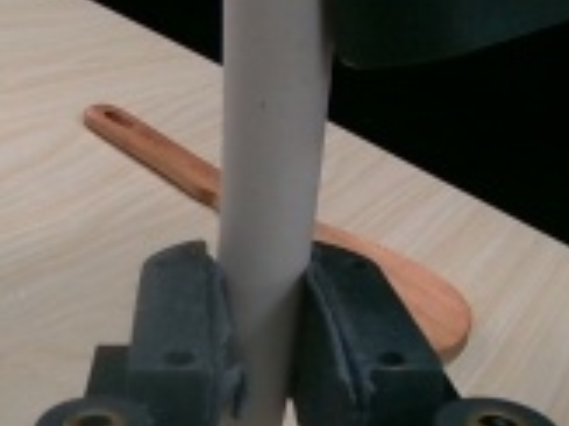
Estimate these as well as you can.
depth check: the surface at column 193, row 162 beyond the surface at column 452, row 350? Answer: yep
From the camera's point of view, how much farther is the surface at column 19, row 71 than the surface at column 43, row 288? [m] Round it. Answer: 0.16
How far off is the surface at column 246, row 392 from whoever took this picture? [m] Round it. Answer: 0.10
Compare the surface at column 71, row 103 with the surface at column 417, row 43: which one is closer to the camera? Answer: surface at column 417, row 43
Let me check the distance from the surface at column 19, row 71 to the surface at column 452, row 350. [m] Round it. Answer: 0.28
